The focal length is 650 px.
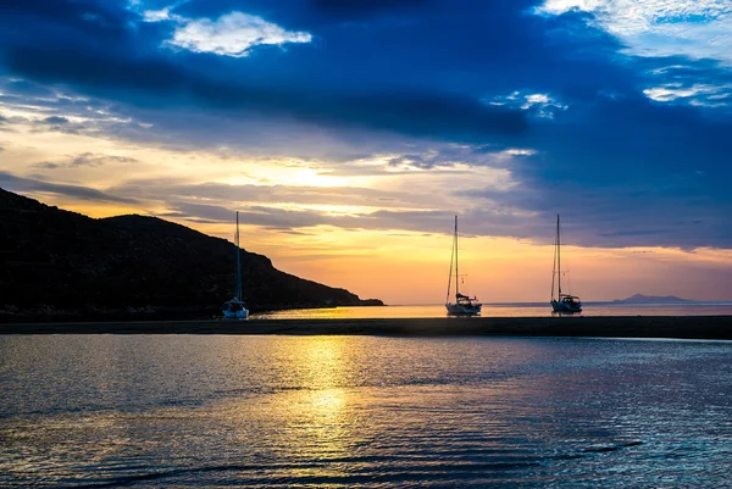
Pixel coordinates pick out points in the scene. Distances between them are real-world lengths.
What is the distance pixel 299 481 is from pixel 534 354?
39.5 m

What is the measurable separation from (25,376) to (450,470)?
2989 centimetres

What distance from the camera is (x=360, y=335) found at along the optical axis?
3145 inches

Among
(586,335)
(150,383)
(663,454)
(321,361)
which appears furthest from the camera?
(586,335)

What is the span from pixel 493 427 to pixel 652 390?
12604 millimetres

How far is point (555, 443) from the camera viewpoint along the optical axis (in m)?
18.4

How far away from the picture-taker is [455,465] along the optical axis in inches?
622

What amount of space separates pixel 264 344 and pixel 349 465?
51.4 metres

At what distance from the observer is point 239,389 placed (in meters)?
31.7

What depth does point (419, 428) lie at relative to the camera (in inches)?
813

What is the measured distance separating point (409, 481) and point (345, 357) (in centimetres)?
3534

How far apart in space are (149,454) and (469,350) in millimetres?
40188

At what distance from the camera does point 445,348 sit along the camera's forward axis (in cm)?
5800

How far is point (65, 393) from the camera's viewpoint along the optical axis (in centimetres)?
2975

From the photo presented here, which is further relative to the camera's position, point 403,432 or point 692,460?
point 403,432

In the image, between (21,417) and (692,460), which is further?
(21,417)

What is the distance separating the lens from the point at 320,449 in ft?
59.1

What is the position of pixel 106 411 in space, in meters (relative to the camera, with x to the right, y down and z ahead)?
(-9.90, 6.38, 24.86)

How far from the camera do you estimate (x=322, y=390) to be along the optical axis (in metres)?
31.1

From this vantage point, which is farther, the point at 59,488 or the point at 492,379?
the point at 492,379

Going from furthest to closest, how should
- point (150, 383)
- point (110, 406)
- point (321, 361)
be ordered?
1. point (321, 361)
2. point (150, 383)
3. point (110, 406)

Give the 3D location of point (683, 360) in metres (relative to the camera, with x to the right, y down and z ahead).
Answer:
(21.91, 7.99, 44.88)

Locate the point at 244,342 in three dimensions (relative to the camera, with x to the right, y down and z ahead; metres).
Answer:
(-12.96, 10.42, 69.50)
